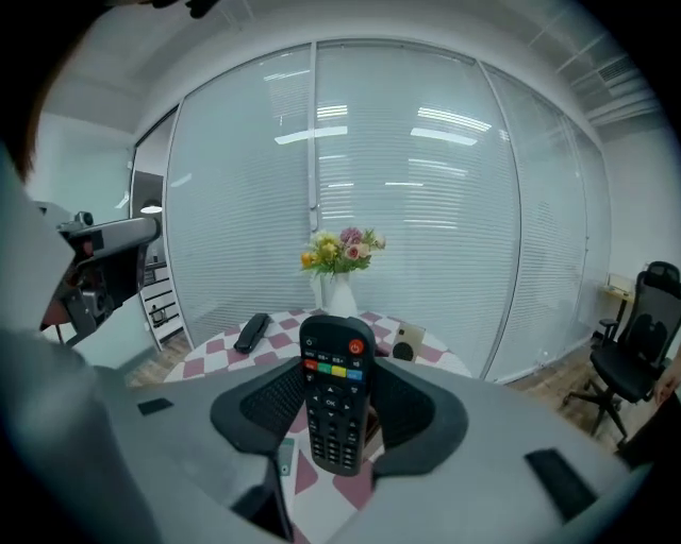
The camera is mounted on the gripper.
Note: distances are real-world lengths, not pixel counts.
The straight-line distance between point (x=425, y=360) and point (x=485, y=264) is 63.3 cm.
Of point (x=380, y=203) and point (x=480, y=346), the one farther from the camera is point (x=480, y=346).
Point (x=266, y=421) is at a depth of 6.1 cm.
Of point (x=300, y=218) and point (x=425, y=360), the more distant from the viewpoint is point (x=300, y=218).
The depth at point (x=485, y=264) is 62.8 cm.
